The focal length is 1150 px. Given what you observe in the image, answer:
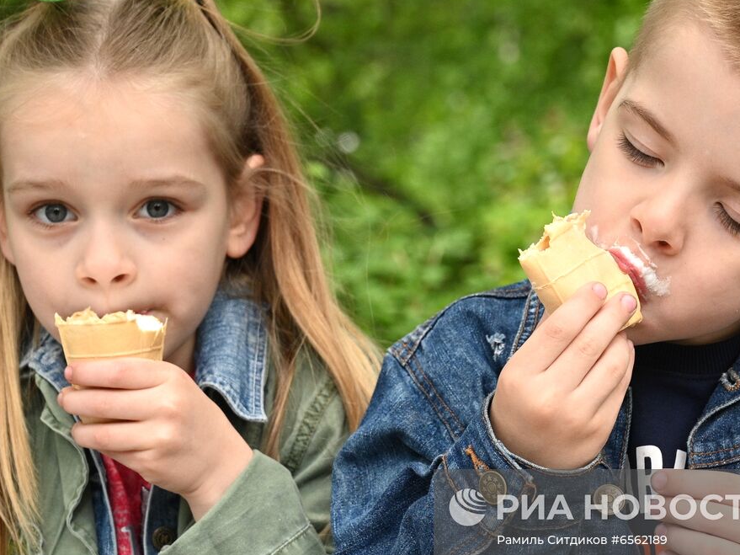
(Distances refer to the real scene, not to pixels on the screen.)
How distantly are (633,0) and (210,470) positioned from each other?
29.4 ft

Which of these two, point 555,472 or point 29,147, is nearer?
point 555,472

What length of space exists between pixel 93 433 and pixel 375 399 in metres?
0.50

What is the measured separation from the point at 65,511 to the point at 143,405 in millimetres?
456

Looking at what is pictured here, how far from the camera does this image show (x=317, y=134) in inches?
114

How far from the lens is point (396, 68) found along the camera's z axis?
10.4 metres

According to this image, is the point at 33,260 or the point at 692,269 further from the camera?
the point at 33,260

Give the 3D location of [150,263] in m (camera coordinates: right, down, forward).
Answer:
(-0.42, -0.03, 2.21)

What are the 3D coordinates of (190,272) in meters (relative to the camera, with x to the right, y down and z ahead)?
(-0.35, -0.01, 2.26)

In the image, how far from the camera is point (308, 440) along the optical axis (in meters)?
2.42

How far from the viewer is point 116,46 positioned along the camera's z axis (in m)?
2.32

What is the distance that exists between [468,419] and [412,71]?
28.5 feet

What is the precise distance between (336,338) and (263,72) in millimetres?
631

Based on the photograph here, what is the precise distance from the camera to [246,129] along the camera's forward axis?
2486mm

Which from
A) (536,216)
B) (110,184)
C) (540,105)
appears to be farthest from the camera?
(540,105)

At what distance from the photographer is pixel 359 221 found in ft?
12.3

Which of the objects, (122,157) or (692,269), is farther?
(122,157)

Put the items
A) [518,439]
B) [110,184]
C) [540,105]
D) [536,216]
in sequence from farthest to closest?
1. [540,105]
2. [536,216]
3. [110,184]
4. [518,439]

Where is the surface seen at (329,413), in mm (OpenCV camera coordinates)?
(-85, 287, 2448)

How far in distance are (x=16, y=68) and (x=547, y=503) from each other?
1.39m

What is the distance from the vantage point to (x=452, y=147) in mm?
10695

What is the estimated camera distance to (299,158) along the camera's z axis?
8.61 ft

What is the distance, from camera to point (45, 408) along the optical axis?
7.86 ft
